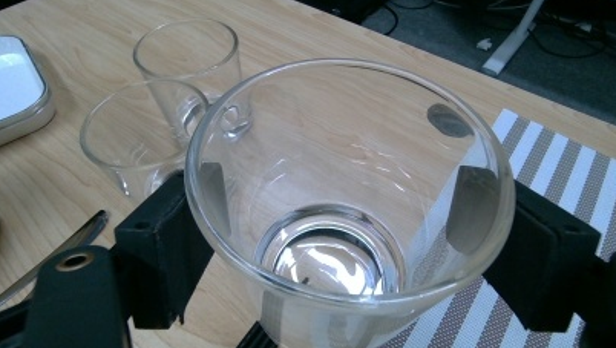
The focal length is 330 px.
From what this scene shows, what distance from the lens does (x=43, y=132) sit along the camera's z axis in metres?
0.302

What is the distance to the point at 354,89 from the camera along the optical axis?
3.72 inches

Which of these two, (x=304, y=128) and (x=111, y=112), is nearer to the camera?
(x=304, y=128)

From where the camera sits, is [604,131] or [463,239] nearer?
[463,239]

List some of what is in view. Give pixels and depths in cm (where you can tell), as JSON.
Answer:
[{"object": "large glass", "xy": [347, 198]}, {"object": "striped mat", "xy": [569, 181], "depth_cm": 26.5}]

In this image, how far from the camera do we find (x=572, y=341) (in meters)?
0.196

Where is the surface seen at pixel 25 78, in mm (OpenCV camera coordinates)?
(-290, -98, 342)

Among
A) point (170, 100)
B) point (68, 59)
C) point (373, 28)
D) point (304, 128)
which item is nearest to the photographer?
point (304, 128)

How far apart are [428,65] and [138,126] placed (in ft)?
0.950

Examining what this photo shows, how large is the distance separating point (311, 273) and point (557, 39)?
74.22 inches

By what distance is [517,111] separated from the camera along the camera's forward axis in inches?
12.36

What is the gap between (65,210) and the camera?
0.831 feet

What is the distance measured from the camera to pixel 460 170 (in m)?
0.086

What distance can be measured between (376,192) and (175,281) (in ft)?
0.236

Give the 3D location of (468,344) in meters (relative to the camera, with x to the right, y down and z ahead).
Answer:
(0.095, 0.101, 0.196)

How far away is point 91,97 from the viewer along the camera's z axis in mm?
331

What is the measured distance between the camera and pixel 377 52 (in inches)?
14.55

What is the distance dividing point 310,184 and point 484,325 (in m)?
0.163
